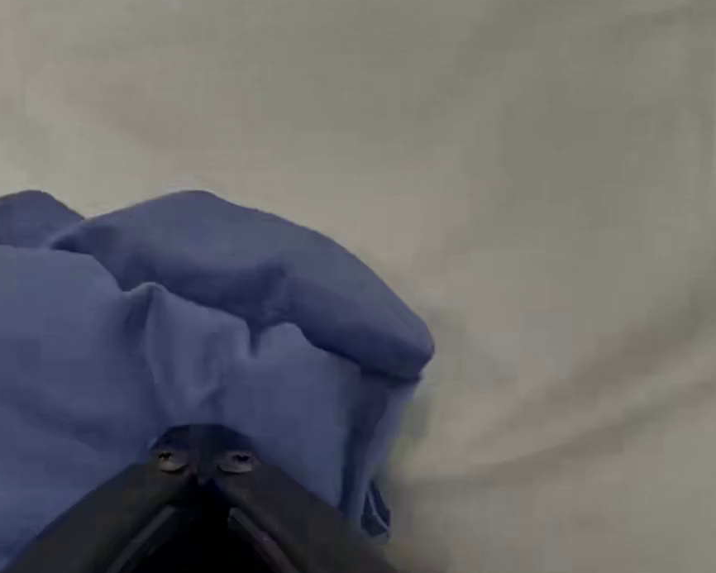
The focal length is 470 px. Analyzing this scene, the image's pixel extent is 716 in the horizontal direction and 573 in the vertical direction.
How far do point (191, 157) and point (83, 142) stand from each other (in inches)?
2.19

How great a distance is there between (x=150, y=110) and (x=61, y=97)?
61mm

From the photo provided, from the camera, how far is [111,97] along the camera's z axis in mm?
166

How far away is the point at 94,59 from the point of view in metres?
0.182

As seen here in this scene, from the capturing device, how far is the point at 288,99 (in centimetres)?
15.0

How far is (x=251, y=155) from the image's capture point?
5.61 inches

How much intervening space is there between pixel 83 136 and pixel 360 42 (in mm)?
116

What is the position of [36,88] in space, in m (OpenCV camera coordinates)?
(-0.158, -0.101, 0.183)

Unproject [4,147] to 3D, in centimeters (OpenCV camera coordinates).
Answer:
(-16.1, -6.3, 16.7)

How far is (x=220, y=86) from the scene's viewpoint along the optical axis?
0.518 ft

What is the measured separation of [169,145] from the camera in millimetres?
149

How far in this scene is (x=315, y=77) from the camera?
153 mm

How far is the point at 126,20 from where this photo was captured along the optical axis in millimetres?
193

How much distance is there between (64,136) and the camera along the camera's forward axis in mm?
160

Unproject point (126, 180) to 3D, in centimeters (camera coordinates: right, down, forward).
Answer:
(-7.9, -3.7, 14.6)
